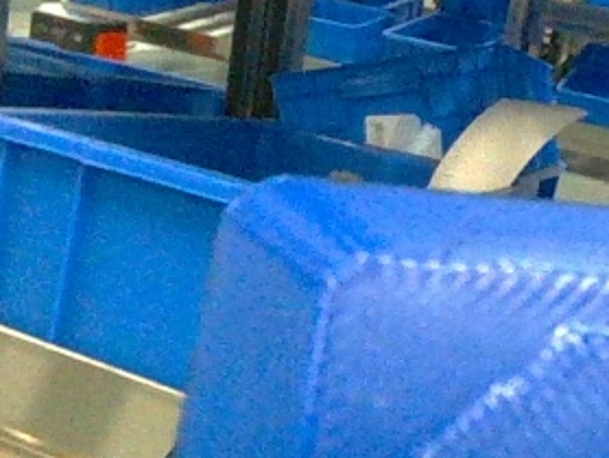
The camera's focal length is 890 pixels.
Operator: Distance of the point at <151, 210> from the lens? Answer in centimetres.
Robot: 62.3 centimetres.
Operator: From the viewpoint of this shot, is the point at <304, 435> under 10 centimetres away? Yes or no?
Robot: Yes.
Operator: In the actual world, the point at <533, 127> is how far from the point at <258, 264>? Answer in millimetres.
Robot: Close to 936 millimetres.
